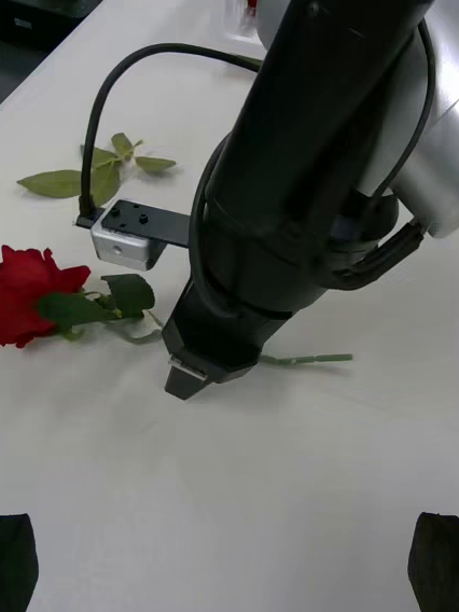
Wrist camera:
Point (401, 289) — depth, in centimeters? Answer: 42.0 cm
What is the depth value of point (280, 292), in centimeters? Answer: 22.1 cm
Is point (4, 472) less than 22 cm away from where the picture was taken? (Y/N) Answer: N
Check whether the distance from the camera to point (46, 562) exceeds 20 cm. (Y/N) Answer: Y
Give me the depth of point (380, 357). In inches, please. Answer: 14.8 in
